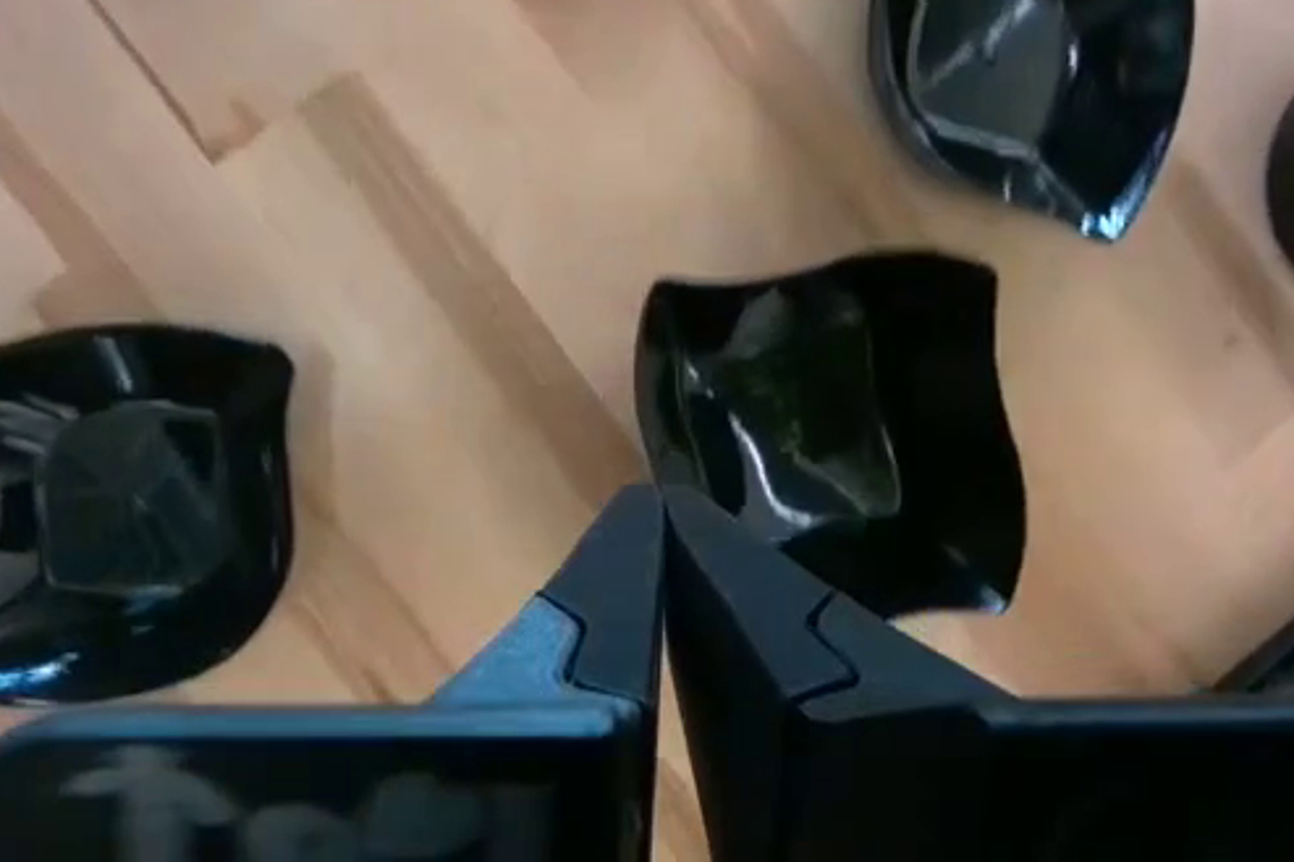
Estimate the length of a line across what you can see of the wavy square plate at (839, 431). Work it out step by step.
True size ≈ 8.7 cm
Edge pixels: (654, 469), (1008, 423)
Size in pixels = √((1008 − 654)² + (469 − 423)²) = 357 px
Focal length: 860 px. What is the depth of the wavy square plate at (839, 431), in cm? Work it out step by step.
Depth = focal length × true size ÷ size in pixels = 860 × 8.7 ÷ 357 = 21.0 cm
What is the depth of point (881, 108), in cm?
22.8
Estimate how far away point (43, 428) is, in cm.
19.4
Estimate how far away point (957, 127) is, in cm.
20.5
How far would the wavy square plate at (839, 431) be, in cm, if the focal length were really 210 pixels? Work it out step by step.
Depth = focal length × true size ÷ size in pixels = 210 × 8.7 ÷ 357 = 5.1 cm
